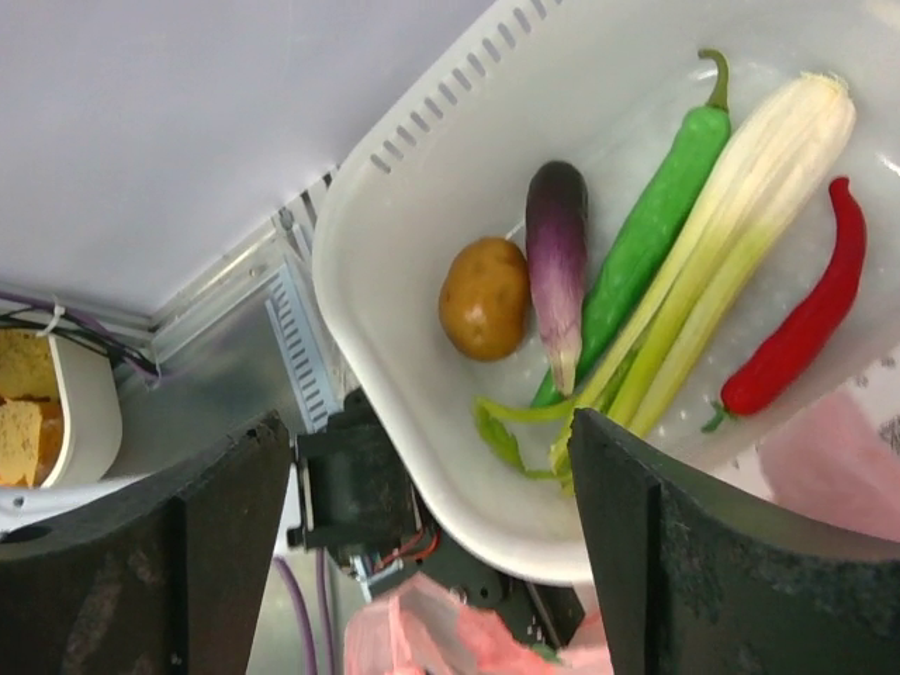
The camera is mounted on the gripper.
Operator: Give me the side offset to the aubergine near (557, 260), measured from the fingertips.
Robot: 3.3 inches to the right
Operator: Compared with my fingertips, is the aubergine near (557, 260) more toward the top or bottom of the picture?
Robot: top
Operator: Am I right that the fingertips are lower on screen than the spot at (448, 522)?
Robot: no
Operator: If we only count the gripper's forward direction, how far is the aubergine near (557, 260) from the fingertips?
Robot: 8.8 inches
